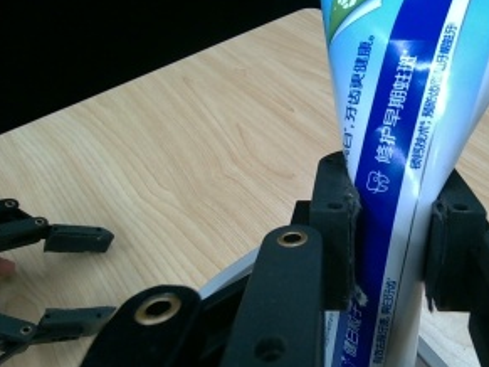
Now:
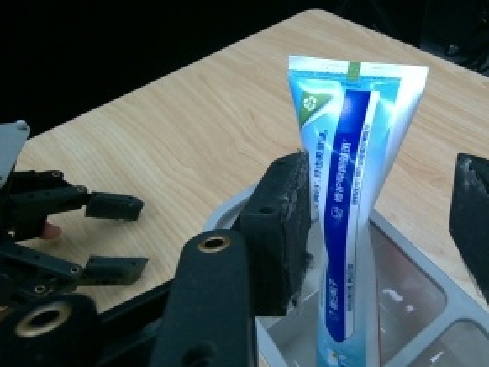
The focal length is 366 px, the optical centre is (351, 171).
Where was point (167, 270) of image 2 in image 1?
hidden
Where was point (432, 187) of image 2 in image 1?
hidden
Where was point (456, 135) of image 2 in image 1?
[461, 171]
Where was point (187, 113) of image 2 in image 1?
[168, 123]
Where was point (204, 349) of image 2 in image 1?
on the gripper
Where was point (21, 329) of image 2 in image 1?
on the gripper
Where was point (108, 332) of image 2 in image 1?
on the gripper
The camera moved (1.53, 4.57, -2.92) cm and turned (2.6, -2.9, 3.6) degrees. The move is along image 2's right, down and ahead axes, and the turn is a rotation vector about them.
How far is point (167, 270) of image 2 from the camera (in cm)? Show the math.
Match in image 1: hidden, so can't triangulate
Depth by eye ≈ 29.0 cm
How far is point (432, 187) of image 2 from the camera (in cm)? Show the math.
Match in image 1: hidden, so can't triangulate
Depth by eye ≈ 33.4 cm
